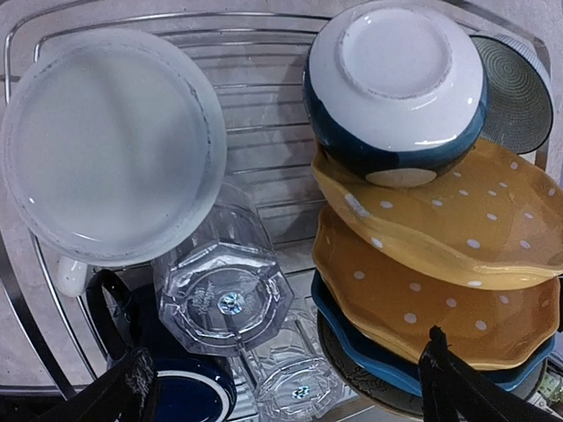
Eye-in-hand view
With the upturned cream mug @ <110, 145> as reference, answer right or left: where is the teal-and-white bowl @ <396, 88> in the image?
Right.
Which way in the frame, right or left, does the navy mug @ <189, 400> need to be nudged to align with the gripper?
Right.
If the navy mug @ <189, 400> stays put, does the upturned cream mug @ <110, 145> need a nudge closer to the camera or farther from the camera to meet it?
Farther.
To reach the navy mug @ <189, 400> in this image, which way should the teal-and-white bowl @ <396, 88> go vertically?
Down.
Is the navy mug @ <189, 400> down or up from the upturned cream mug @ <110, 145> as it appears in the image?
Down.
